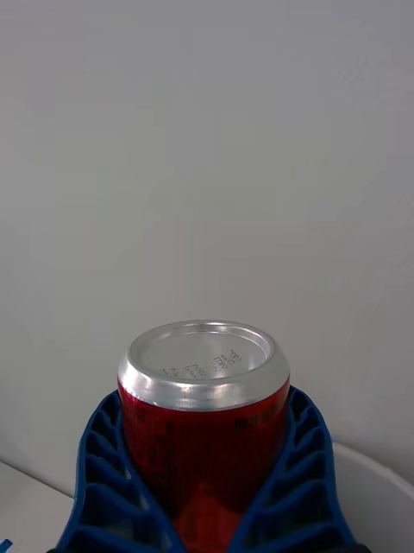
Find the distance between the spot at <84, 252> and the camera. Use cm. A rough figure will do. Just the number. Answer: 33
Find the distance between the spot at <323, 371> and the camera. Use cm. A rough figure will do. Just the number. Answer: 25
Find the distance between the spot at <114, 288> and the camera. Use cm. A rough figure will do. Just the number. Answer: 32
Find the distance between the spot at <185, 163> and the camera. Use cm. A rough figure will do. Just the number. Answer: 24
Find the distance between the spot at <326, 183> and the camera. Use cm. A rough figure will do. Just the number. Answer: 20
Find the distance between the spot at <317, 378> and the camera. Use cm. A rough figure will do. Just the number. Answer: 26
